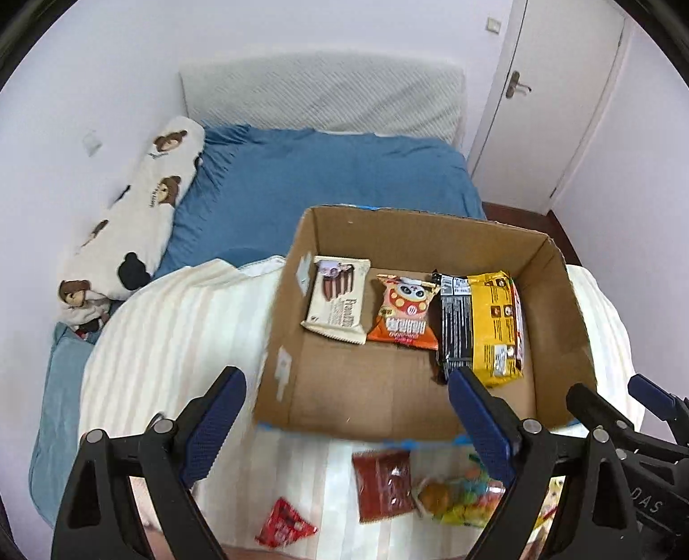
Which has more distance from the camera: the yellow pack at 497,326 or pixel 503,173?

Pixel 503,173.

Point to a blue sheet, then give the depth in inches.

325,174, 42.1 inches

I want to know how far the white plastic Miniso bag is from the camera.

I don't see a white plastic Miniso bag.

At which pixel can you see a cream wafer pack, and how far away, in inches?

337,297, 13.5 inches

